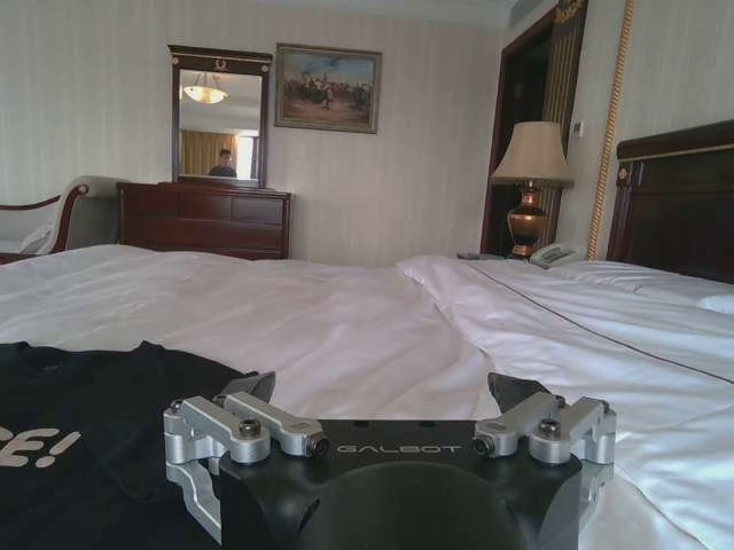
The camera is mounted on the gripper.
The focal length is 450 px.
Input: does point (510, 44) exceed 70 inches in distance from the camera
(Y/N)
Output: Y
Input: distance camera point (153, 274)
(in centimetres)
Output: 117.8 centimetres
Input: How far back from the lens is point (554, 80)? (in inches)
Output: 102.4 inches
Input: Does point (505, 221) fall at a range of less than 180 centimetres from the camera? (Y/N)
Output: N
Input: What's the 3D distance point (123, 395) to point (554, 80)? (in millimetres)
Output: 2828 millimetres
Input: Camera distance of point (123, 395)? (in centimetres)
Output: 50.4 centimetres
